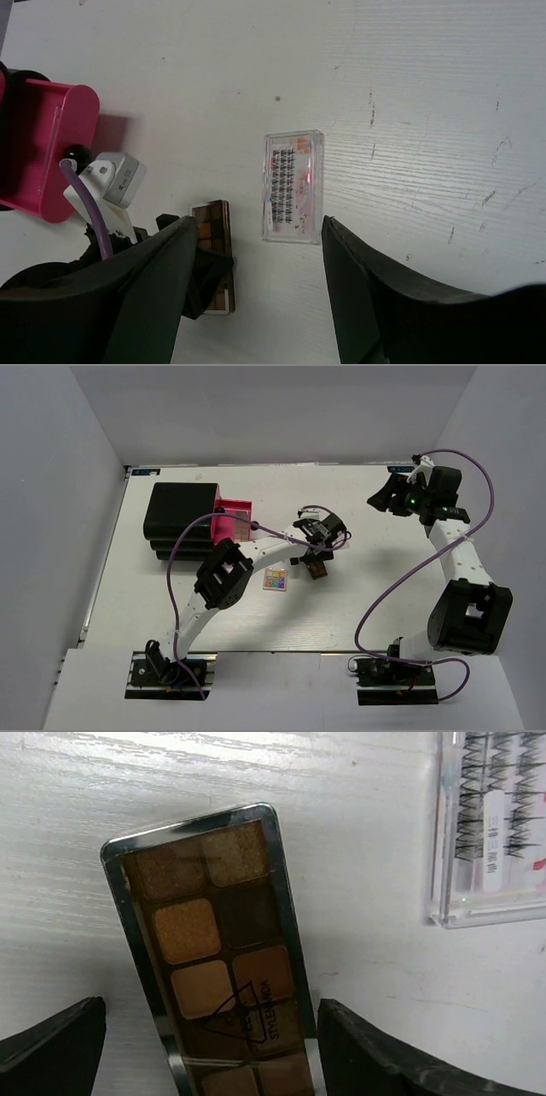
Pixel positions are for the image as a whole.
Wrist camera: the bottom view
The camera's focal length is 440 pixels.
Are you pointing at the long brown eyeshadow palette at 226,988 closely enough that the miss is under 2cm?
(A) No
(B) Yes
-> (B)
